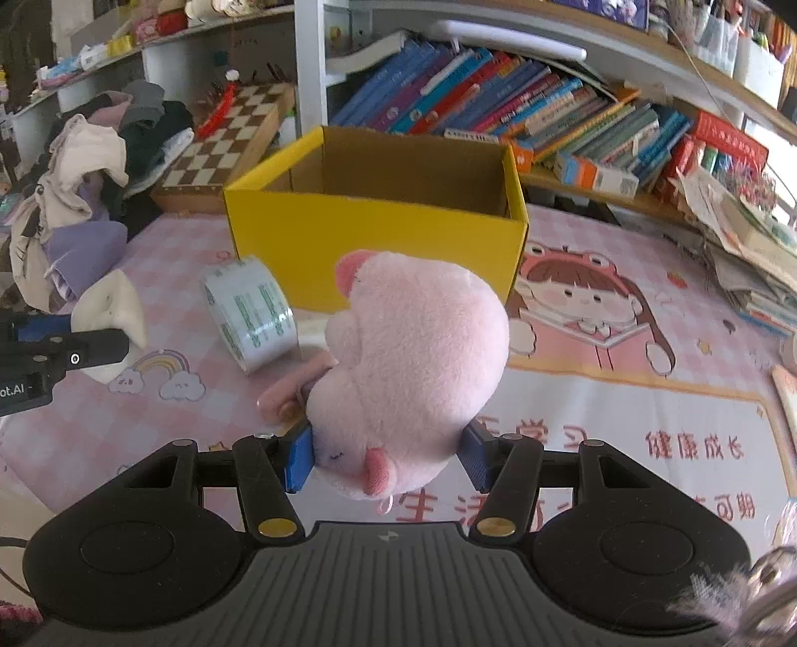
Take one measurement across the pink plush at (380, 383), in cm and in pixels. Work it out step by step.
Actual size ≈ 8.8 cm
Edge pixels: (325, 472), (455, 264)
Size in pixels = √((455 - 325)² + (472 - 264)²) = 245 px
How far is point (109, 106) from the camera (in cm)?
44.9
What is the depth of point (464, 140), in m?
0.39
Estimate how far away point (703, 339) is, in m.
0.33
